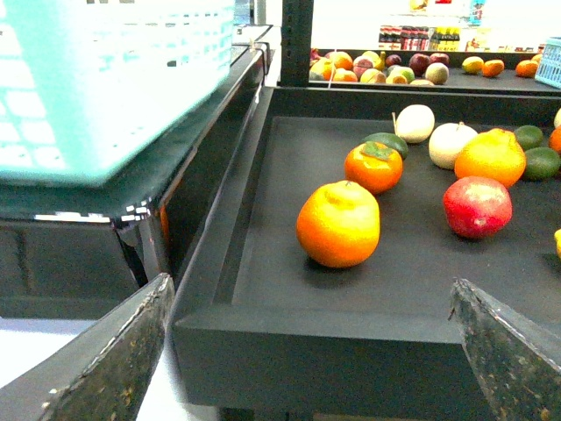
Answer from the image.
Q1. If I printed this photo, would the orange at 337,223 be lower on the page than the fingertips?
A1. No.

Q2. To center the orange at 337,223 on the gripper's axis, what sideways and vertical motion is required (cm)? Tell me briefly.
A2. Move the gripper 4.9 centimetres right and 11.1 centimetres down.

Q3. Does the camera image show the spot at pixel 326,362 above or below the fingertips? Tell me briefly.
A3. The spot at pixel 326,362 appears below the fingertips in the camera image.

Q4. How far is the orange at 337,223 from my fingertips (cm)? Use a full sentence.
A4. The distance separating the orange at 337,223 from the fingertips is 24.9 centimetres.

